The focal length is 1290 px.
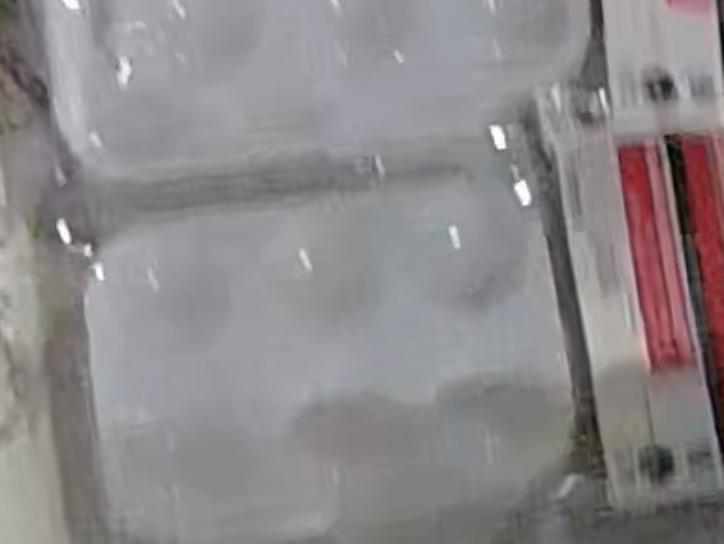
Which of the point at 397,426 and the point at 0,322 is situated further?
the point at 0,322

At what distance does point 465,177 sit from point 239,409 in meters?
0.086

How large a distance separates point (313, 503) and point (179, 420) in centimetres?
4.1

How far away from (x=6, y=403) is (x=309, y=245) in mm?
98

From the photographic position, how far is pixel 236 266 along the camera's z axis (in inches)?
13.75

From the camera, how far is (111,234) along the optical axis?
13.68 inches

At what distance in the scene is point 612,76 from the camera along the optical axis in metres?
0.338

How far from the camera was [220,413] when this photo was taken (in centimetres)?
34.2

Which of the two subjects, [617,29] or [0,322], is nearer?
[617,29]

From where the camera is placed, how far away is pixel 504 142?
34.7 cm

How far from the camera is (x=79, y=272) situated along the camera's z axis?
347mm

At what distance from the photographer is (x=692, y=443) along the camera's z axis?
0.351 meters

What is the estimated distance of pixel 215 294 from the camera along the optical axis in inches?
13.69

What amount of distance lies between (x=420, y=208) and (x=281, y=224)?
3.8 cm

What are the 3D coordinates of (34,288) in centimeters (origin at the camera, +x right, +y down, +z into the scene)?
(-9.4, 0.5, 37.8)

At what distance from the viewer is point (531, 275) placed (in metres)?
0.350

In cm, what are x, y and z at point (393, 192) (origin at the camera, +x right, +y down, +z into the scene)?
(0.9, -2.1, 35.0)

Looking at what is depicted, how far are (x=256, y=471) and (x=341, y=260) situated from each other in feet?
0.198

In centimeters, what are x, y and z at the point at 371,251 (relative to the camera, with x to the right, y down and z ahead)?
(0.3, -0.6, 35.0)

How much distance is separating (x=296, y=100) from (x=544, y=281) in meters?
0.083

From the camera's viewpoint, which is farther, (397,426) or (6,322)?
(6,322)
